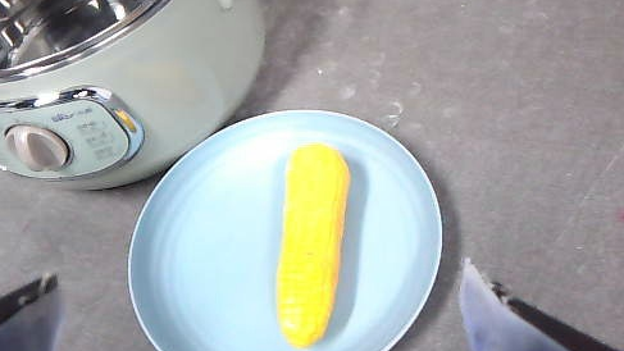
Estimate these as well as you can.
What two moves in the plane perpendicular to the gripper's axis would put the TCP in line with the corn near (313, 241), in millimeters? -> right: 28 mm, down: 84 mm
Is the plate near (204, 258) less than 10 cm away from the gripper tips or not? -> no
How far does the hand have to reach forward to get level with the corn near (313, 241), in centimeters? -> 18.6 cm
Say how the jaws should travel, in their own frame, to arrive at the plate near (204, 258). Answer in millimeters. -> left: 41 mm, down: 118 mm, forward: 228 mm
